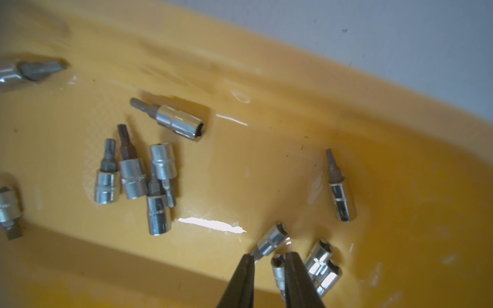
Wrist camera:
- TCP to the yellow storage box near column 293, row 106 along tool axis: 3 centimeters
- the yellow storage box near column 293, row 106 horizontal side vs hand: right
